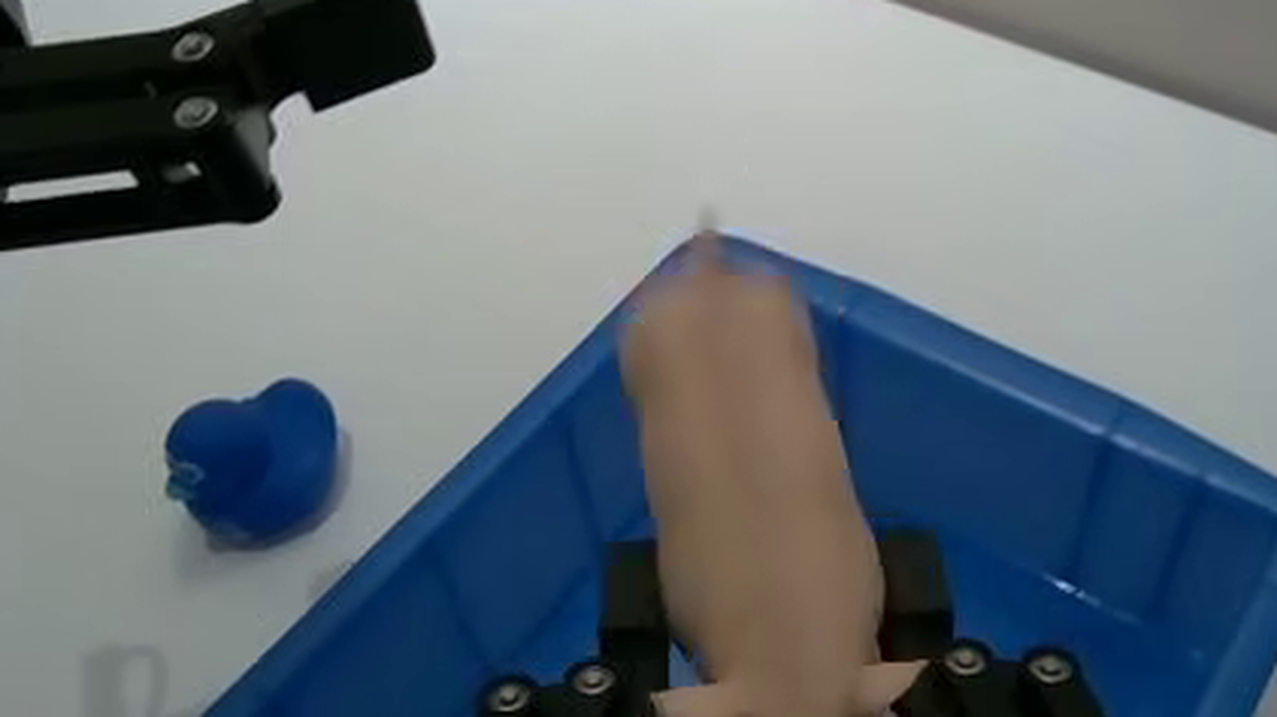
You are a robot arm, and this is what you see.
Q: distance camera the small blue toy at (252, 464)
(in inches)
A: Roughly 13.4 in.
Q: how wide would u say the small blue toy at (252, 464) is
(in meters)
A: Roughly 0.046 m.
